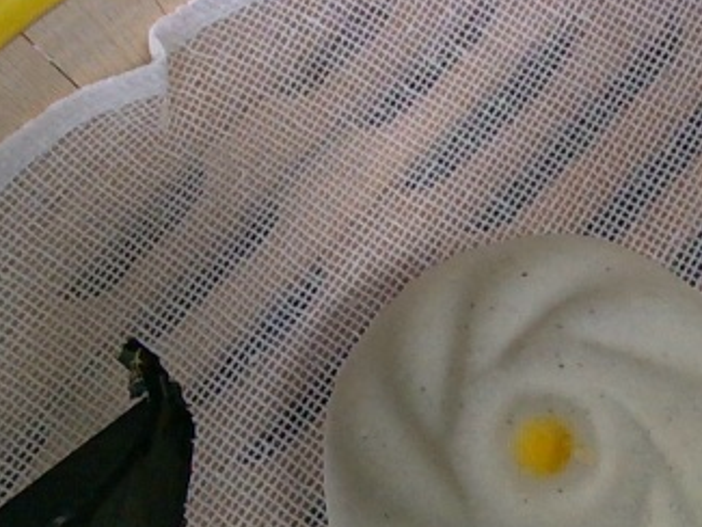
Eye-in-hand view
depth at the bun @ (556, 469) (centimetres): 8.8
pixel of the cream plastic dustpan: Not in the image
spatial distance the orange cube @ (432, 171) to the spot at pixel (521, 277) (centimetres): Orange cube not found
